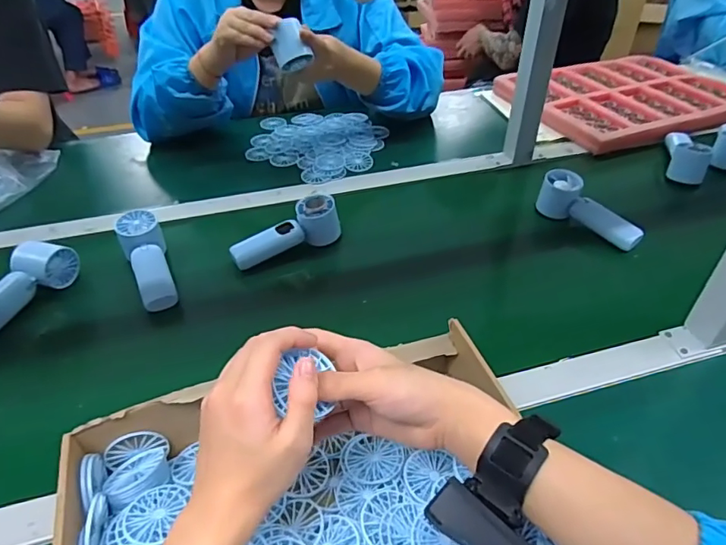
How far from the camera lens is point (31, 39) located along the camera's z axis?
91.3 cm

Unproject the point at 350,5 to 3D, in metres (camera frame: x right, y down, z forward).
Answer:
(-0.024, -0.493, 0.939)

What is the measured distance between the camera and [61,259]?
2.115 feet

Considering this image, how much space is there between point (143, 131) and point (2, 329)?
43.9 cm

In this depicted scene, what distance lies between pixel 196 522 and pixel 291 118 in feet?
2.723

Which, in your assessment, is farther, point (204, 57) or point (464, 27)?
point (464, 27)

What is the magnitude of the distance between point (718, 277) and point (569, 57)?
2.903 feet

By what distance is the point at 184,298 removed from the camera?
2.134 ft

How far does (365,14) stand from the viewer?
942 mm

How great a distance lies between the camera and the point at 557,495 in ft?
1.050

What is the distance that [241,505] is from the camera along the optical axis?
1.007ft

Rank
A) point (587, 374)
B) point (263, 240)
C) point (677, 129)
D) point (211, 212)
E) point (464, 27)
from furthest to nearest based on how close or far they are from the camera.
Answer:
1. point (464, 27)
2. point (677, 129)
3. point (211, 212)
4. point (263, 240)
5. point (587, 374)

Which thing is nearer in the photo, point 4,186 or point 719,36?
point 4,186

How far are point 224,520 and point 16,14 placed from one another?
0.978 meters

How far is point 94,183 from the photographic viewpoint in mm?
1079

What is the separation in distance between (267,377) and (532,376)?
32.3 cm

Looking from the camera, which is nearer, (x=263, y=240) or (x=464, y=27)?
(x=263, y=240)

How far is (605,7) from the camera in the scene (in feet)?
3.935

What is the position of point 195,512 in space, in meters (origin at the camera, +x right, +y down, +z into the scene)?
(-0.104, 0.149, 0.317)

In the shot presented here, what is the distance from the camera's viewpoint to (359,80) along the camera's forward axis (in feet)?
2.897

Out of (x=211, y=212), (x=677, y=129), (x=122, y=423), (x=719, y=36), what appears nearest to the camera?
(x=122, y=423)

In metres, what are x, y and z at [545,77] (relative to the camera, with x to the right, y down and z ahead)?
(0.274, -0.293, 0.759)

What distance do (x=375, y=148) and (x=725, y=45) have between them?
861mm
